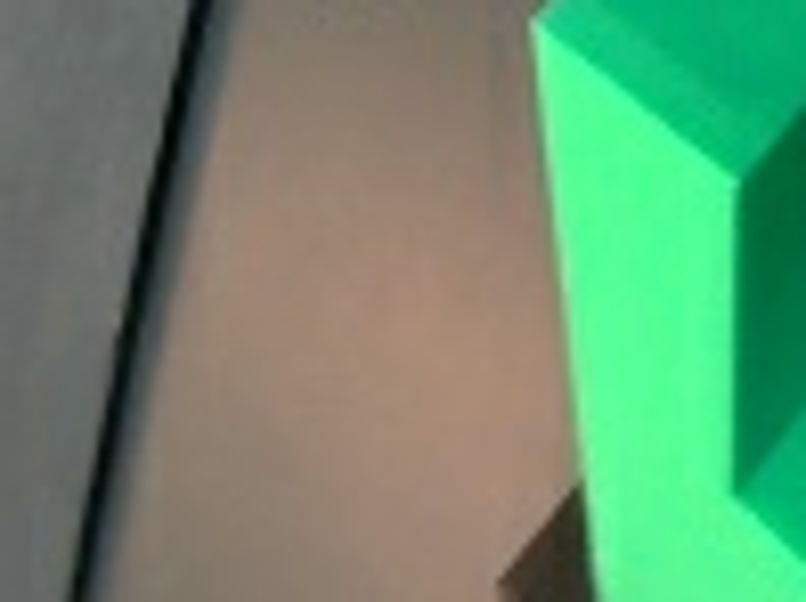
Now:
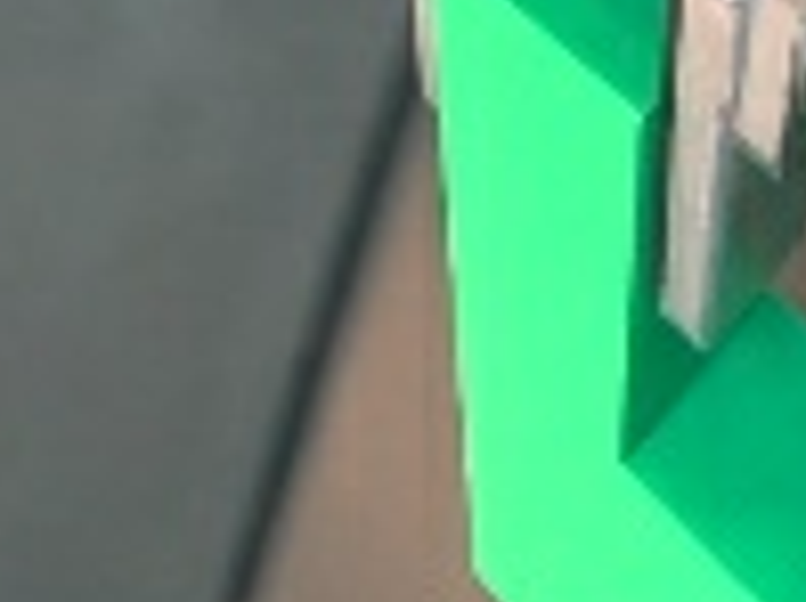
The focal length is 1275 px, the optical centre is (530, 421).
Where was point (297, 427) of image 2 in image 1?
[123, 416]
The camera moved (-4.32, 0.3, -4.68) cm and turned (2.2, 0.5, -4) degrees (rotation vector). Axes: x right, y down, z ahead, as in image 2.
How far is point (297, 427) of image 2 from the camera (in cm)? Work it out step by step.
Match in image 1: (123, 416)
Lens distortion: small
With the camera's turn undone = (123, 416) rotated by (-2.2, -0.5, 4) degrees = (110, 436)
Parallax in x = 110 - 297 = -187 px
Pixels from centre = 110 - 530 = -420 px
Depth = (focal length · move right - pixels from centre · move ahead) / parallax = (1275 · (-4.32) - (-420) · (-4.68)) / (-187) = (-5508 - 1965.6) / (-187) = -7473.6 / (-187) = 40.0 cm
